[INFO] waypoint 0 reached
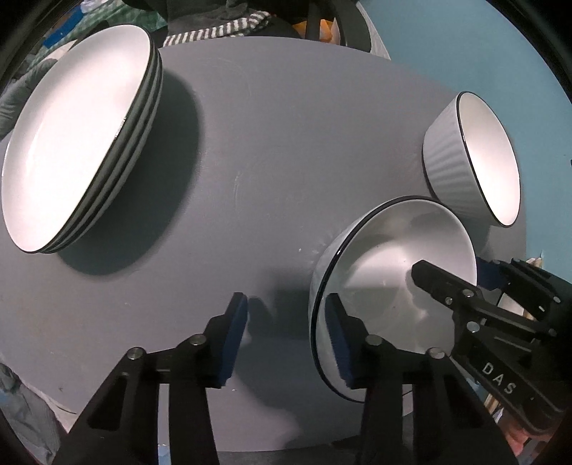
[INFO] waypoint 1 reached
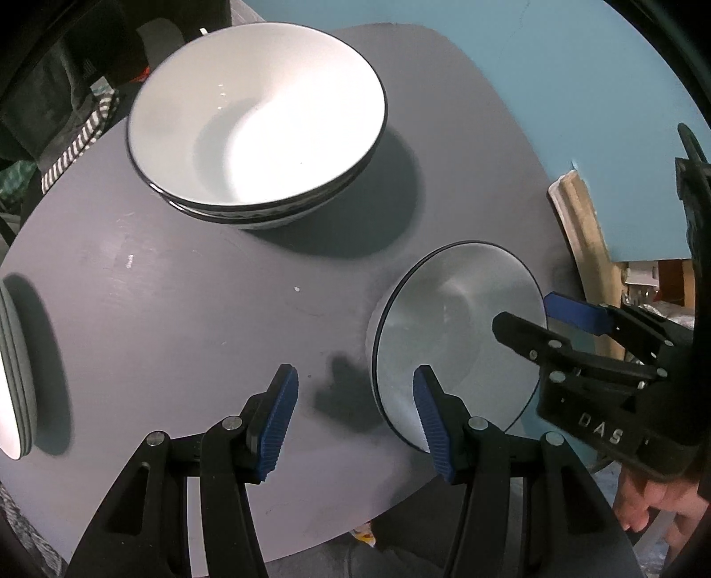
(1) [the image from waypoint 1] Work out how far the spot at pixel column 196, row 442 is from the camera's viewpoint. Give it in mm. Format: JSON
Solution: {"result_mm": 68}
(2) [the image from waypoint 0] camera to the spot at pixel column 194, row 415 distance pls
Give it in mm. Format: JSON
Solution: {"result_mm": 44}
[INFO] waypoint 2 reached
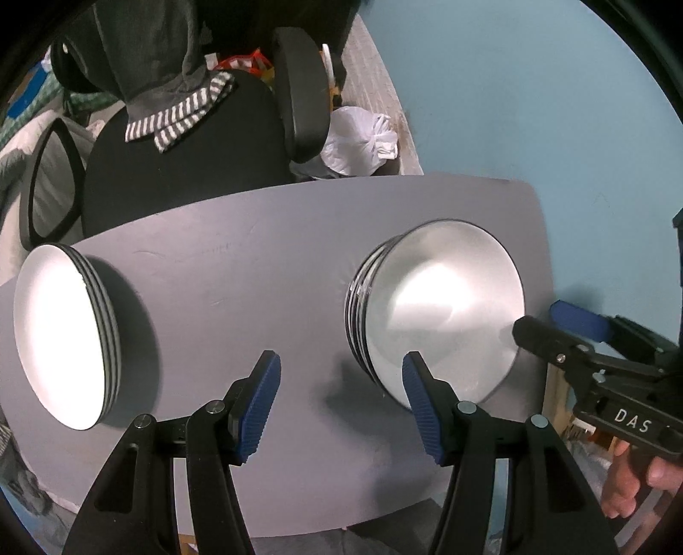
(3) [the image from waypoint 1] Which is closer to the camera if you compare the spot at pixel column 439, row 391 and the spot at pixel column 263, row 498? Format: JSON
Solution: {"result": "spot at pixel column 439, row 391"}
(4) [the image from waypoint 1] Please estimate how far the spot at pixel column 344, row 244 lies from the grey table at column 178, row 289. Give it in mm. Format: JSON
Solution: {"result_mm": 106}
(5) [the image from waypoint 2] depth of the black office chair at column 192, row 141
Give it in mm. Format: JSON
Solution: {"result_mm": 382}
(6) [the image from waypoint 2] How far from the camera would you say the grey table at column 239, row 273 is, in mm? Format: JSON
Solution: {"result_mm": 199}
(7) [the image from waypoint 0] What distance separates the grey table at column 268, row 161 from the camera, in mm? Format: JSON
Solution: {"result_mm": 138}
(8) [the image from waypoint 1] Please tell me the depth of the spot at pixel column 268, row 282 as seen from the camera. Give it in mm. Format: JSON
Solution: {"result_mm": 154}
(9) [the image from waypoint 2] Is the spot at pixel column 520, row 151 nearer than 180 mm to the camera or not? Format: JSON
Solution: {"result": false}
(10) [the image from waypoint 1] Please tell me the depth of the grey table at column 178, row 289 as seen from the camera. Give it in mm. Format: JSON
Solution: {"result_mm": 140}
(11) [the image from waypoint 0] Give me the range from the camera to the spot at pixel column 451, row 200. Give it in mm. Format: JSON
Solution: {"result_mm": 140}
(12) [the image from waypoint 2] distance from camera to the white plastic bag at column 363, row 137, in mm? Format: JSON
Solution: {"result_mm": 546}
